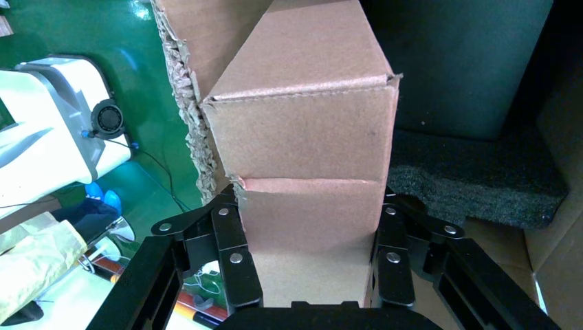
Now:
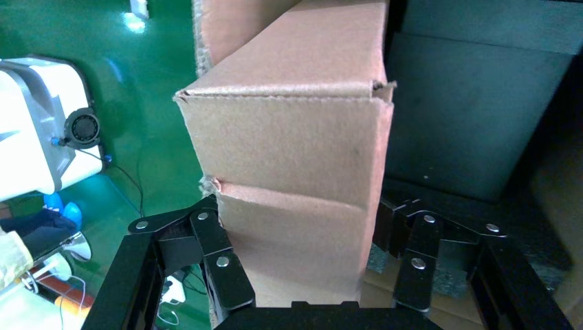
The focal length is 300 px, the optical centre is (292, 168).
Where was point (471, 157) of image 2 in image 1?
[466, 97]
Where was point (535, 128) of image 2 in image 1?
[529, 58]
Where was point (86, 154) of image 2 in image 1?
[115, 143]
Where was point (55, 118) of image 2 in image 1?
[81, 112]
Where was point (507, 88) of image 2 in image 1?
[495, 19]
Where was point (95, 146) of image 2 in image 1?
[122, 135]
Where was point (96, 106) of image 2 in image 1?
[117, 97]
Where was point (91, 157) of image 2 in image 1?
[120, 145]
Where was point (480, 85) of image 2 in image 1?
[467, 20]
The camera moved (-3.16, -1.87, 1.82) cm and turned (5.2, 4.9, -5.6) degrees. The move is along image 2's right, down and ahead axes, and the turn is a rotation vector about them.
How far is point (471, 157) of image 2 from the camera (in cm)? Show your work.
In image 1: (466, 97)
Lens distortion: small
Without the rotation = (466, 97) rotated by (-5.2, -4.9, 5.6) degrees = (435, 143)
Shift in x = 435 − 471 = -36 px
Pixels from centre = 435 − 292 = 143 px
Depth = (focal length × move right − pixels from centre × move ahead) / shift = (300 × (-3.16) − 143 × 1.82) / (-36) = (-948 − 260.26) / (-36) = -1208.26 / (-36) = 33.6 cm
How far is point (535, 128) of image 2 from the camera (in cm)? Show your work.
In image 1: (529, 58)
Lens distortion: small
Without the rotation = (529, 58) rotated by (-5.2, -4.9, 5.6) degrees = (492, 114)
Shift in x = 492 − 535 = -43 px
Pixels from centre = 492 − 292 = 200 px
Depth = (focal length × move right − pixels from centre × move ahead) / shift = (300 × (-3.16) − 200 × 1.82) / (-43) = (-948 − 364) / (-43) = -1312 / (-43) = 30.5 cm
